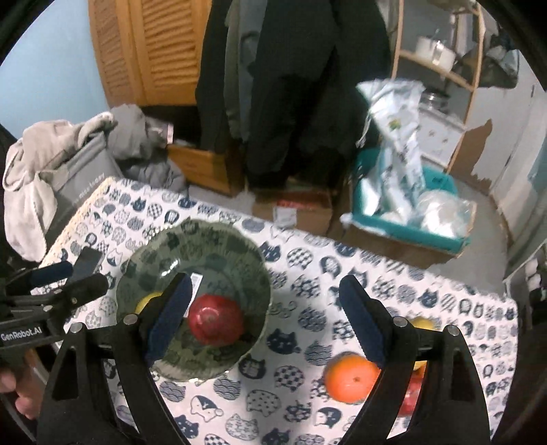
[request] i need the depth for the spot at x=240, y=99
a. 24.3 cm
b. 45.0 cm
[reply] b. 45.0 cm
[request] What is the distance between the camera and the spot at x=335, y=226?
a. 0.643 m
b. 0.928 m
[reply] a. 0.643 m
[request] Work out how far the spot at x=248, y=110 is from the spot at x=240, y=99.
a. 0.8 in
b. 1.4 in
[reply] b. 1.4 in
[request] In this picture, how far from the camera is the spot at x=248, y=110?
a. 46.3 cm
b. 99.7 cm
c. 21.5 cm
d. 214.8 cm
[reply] a. 46.3 cm
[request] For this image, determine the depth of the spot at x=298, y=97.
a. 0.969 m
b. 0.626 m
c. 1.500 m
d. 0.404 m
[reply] d. 0.404 m
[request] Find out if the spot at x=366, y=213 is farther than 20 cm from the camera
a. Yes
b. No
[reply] a. Yes
